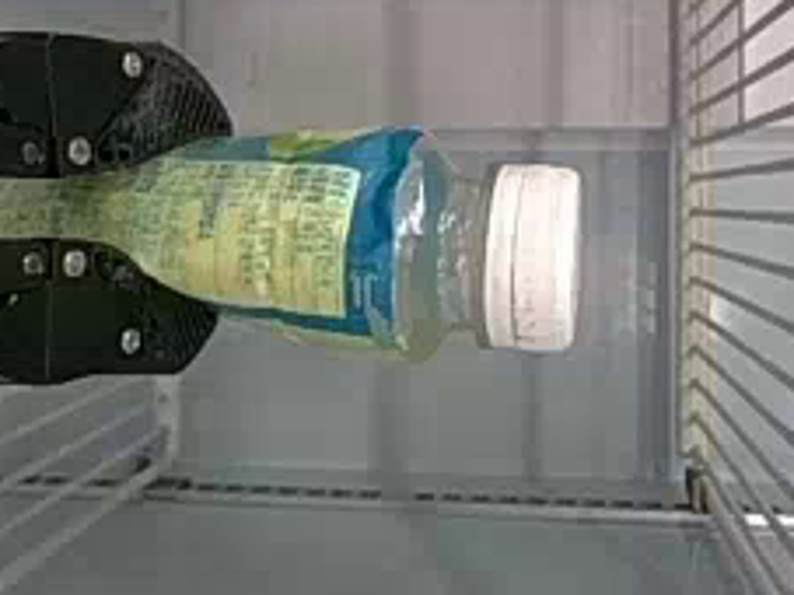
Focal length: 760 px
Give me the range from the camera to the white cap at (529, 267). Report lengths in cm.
15.0cm

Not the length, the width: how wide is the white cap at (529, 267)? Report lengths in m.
0.018m

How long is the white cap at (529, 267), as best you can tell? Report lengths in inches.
1.5in

